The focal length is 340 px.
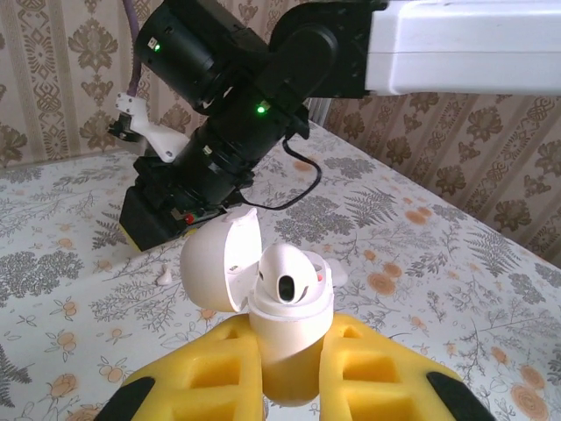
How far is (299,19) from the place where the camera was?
0.698 ft

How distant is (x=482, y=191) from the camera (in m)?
0.73

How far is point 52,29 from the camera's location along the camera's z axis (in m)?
0.46

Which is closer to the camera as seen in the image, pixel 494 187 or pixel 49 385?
pixel 49 385

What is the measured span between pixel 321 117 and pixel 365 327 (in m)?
0.92

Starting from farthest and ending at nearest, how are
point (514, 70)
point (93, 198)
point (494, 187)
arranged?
point (494, 187) > point (93, 198) > point (514, 70)

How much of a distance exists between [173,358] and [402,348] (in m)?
0.05

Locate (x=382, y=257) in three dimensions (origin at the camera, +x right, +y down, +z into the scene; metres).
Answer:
(0.151, 0.071, 0.521)

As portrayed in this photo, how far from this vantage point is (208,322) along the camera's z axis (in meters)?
0.36

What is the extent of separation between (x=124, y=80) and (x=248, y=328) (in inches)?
23.53

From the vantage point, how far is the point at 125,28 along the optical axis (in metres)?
0.52

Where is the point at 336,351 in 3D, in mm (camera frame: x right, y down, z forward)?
(11, 29, 70)

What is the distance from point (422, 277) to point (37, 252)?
50.3 cm

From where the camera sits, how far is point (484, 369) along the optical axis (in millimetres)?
398

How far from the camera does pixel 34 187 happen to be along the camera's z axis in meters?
0.46

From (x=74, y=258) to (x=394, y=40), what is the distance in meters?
0.39

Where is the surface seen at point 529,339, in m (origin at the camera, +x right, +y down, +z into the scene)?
(0.331, 0.173, 0.454)

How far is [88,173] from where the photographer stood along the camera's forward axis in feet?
1.69

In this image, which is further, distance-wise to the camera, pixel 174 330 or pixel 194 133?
pixel 174 330

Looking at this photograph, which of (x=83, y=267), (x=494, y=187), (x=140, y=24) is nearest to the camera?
(x=83, y=267)

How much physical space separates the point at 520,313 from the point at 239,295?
0.56 meters

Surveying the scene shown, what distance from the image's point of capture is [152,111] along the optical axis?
62.9 cm

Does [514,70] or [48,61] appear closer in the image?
[514,70]
